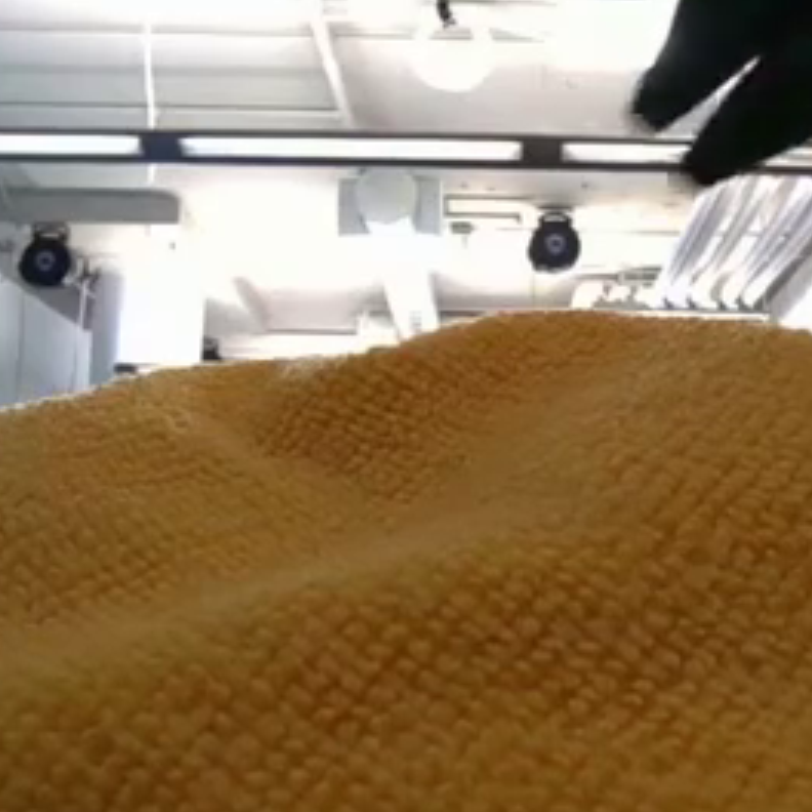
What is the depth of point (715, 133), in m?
0.309
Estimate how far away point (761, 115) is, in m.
0.304
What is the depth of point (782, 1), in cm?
25.6
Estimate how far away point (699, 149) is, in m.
0.310
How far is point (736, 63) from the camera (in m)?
0.270
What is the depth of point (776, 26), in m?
0.262
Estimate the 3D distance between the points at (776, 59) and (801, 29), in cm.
1.2
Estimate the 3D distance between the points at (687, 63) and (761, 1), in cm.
2.4
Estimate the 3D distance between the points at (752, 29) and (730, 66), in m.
0.011
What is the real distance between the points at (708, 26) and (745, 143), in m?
0.042
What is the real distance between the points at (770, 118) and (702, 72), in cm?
4.1
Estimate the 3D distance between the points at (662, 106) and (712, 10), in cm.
2.6
